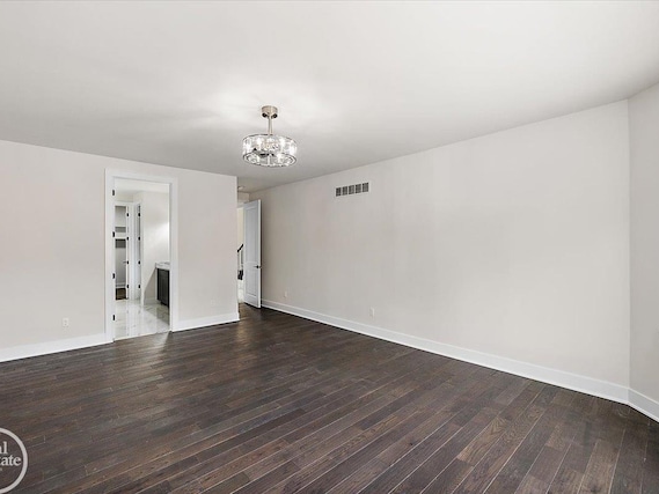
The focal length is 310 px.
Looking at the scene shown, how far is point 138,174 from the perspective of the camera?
4.79 meters

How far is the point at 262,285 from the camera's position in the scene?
7.21m

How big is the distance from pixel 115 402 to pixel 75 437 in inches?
21.1

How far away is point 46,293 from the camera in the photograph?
409 cm

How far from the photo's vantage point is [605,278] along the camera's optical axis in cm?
282

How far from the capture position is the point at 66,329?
13.8 feet

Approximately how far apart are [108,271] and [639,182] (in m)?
6.17

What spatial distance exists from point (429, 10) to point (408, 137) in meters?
2.02

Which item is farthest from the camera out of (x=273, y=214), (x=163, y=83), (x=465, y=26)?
(x=273, y=214)

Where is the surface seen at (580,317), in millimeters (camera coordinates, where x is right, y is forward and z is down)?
(2386, 2953, 671)

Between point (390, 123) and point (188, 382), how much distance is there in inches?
133

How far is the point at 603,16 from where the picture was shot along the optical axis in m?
1.74

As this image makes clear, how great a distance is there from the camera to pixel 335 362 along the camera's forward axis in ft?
12.2

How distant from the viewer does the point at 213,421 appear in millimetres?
2478

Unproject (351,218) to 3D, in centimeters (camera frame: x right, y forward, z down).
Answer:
(37, 519, -48)

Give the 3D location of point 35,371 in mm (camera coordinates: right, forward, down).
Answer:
(-3250, 3472, 1382)

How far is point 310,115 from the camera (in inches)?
120

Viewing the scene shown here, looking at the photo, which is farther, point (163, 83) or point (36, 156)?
point (36, 156)

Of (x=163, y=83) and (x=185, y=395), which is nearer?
(x=163, y=83)

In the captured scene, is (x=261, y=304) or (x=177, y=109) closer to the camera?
(x=177, y=109)

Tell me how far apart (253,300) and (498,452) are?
5.86m

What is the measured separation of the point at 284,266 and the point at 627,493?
557 centimetres

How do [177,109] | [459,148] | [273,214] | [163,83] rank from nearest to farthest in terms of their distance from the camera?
[163,83]
[177,109]
[459,148]
[273,214]
